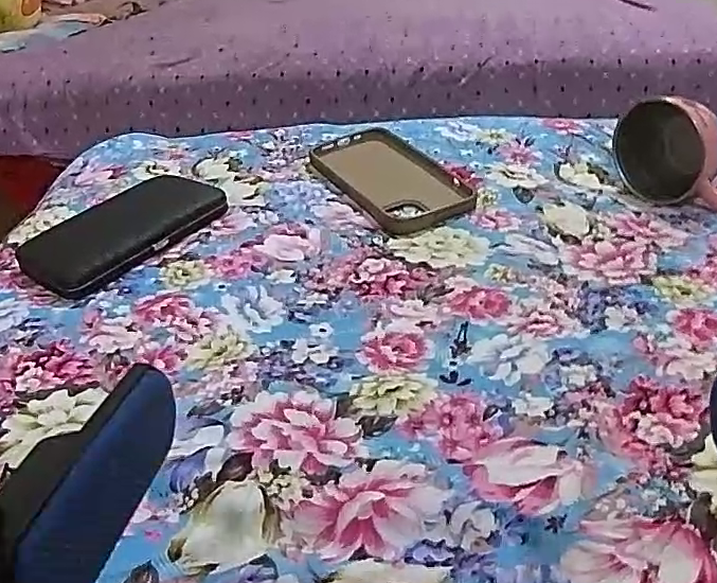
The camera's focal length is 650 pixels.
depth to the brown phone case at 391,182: 502 mm
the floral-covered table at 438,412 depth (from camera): 286 mm
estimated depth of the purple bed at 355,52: 1120 mm
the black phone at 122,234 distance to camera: 435 mm
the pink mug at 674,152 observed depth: 427 mm
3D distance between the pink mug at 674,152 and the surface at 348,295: 257 mm
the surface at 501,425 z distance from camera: 277 mm
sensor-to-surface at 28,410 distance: 292 mm
